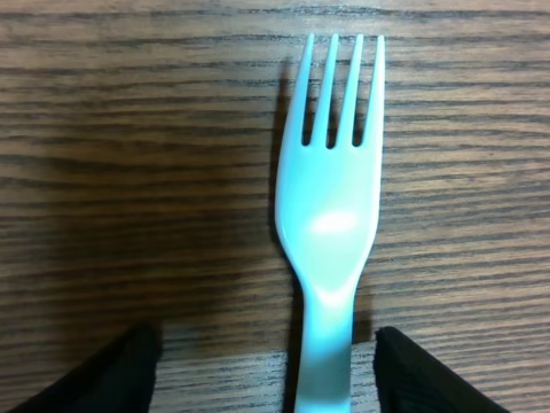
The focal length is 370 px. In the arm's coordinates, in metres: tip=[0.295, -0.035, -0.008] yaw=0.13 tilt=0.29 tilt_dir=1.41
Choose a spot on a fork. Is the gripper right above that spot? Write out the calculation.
Fork: at (328, 178)
Going straight down, the gripper lands at: (262, 332)
Error right in the image ≈ 0.014 m
Error up in the image ≈ 0.042 m
Image right, in the arm's axes = (cos(yaw), sin(yaw)) = (cos(0.13), sin(0.13)) = (0.992, 0.130)
Image up, in the arm's axes = (-sin(yaw), cos(yaw)) = (-0.130, 0.992)
Move = error right × image right + error up × image up = 0.014 × (0.992, 0.130) + 0.042 × (-0.130, 0.992) = (0.008, 0.043) m
Goal = tip + move = (0.295, -0.035) + (0.008, 0.043) = (0.303, 0.008) m
Length of the move = √(0.008² + 0.043²) = 0.044 m
Lined up (within 0.02 m)? 0.044 ≥ 0.02, so no
